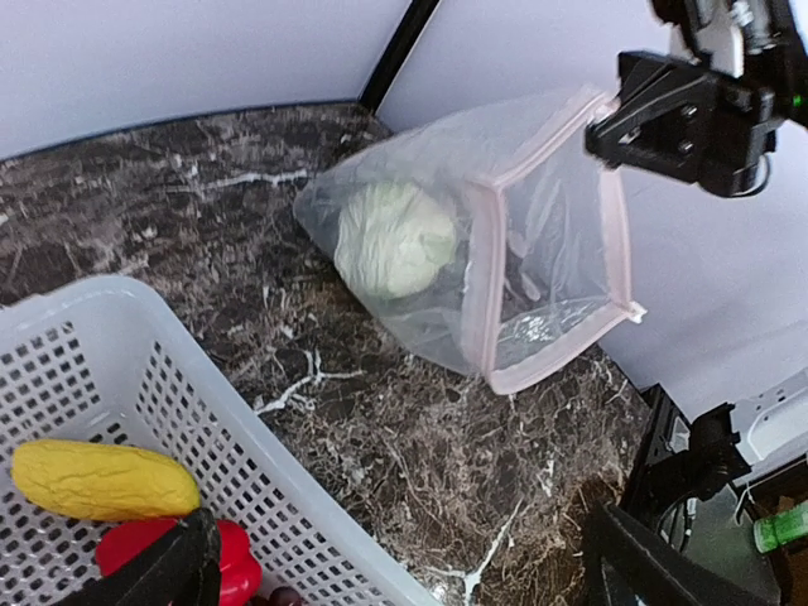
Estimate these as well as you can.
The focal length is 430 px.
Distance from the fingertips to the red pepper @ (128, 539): 169 mm.
